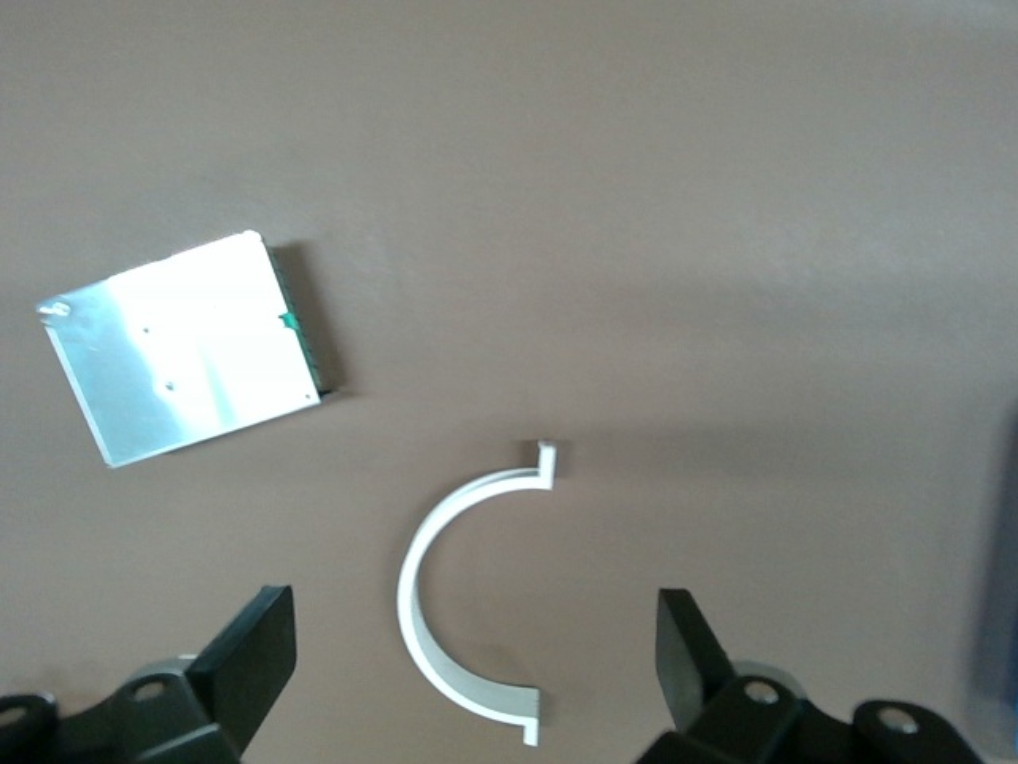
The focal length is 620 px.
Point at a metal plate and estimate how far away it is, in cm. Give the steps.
Position in the image: (182, 349)
Opposite edges: (74, 388), (292, 313)
Span in pixels = sqrt((292 - 74)^2 + (388 - 313)^2) = 231 px
True span: about 13.2 cm
Distance = focal length * true span / span in pixels = 620 * 13.2 / 231 = 35.4 cm
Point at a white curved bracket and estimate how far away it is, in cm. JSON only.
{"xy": [511, 704], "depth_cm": 40.0}
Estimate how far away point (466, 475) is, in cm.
39.1
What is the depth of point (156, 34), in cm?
34.8
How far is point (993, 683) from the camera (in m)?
0.414
